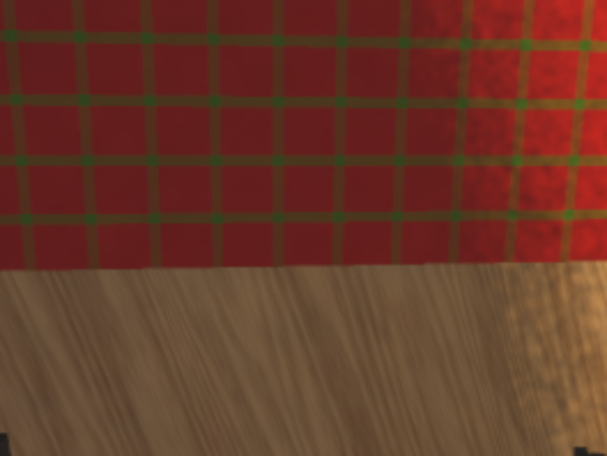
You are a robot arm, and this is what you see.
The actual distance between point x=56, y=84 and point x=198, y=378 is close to 12.6 cm.
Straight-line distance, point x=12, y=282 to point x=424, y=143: 15.8 cm.
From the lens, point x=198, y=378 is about 42.6 cm away.
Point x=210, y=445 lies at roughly 43.8 cm from the camera.
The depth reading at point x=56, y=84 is 37.9 cm.
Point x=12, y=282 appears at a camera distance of 40.8 cm.
